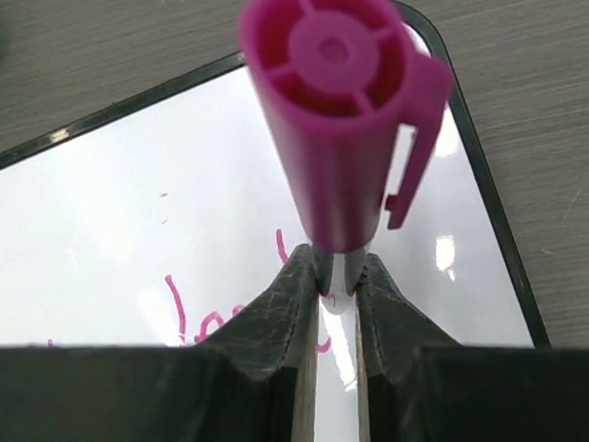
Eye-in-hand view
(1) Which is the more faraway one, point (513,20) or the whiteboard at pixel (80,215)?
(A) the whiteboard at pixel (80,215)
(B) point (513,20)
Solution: B
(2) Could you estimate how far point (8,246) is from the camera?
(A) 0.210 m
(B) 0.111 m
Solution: A
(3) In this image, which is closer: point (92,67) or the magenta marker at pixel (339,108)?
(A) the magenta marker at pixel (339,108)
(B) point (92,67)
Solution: A
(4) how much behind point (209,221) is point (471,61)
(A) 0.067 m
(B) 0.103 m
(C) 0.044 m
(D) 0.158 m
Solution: D
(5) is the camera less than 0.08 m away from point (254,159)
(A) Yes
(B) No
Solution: B
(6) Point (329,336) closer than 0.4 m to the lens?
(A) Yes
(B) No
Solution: A
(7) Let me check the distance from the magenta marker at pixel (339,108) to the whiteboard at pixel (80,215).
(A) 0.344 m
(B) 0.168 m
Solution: B
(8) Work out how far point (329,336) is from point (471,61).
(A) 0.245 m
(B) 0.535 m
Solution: A
